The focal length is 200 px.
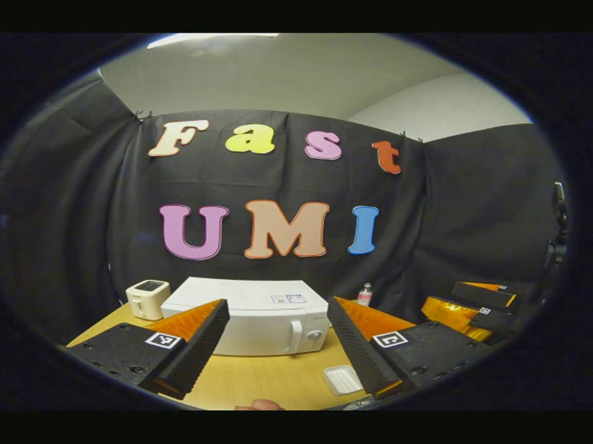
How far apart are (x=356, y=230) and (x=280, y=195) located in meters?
0.383

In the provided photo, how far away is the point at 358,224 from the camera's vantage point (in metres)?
0.844

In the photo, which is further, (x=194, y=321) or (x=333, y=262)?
(x=333, y=262)

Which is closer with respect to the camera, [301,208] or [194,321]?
[194,321]

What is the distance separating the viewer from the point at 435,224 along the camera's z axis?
33.06 inches

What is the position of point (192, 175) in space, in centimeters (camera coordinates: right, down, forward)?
(-40.6, -21.4, 68.0)

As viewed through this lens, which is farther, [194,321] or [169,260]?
[169,260]

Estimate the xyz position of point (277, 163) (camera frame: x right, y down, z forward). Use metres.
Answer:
(-0.075, -0.275, 0.781)

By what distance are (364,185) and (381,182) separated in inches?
4.19

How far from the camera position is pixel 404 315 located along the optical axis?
80.0cm

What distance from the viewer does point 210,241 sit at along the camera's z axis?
715 millimetres

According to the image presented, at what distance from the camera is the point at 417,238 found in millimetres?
871

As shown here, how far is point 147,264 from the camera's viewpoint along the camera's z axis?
2.095 feet

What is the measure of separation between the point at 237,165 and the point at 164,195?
327 millimetres

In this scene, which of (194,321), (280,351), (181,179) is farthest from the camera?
(181,179)

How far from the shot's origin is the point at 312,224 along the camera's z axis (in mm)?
816

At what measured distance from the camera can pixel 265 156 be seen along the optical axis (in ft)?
2.510

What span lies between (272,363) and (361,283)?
1.878 feet

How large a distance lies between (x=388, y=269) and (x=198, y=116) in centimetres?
116.9

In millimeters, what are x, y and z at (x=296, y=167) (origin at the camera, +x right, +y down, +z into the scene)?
(2, -258, 791)

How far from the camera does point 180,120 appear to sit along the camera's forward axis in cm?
64.2

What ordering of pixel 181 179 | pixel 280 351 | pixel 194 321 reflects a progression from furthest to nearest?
1. pixel 181 179
2. pixel 280 351
3. pixel 194 321

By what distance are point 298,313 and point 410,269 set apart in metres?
0.733
